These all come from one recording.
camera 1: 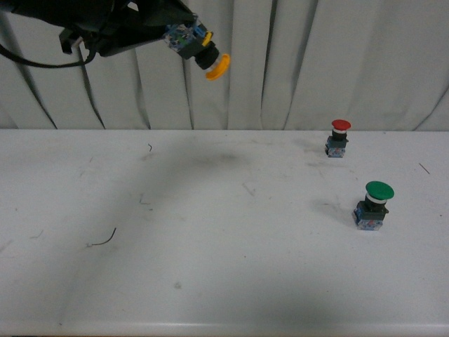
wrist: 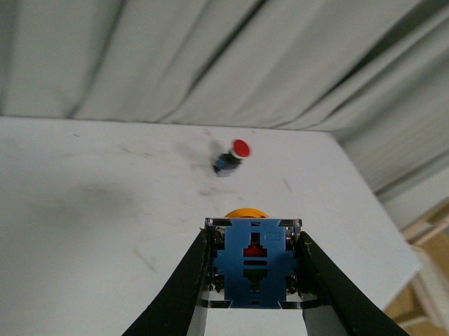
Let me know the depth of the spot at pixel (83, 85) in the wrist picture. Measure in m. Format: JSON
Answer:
{"value_m": 0.358}
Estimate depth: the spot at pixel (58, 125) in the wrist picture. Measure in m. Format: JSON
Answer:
{"value_m": 0.402}
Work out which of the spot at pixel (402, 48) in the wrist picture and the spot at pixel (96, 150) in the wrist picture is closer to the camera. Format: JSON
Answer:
{"value": "spot at pixel (96, 150) in the wrist picture"}
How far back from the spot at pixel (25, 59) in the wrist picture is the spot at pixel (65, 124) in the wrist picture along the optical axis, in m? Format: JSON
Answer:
{"value_m": 0.118}
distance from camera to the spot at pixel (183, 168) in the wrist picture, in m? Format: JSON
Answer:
{"value_m": 0.491}
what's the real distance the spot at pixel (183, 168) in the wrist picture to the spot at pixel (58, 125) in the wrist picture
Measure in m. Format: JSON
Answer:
{"value_m": 0.200}
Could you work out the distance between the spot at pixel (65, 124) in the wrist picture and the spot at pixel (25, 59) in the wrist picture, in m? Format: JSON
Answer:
{"value_m": 0.129}
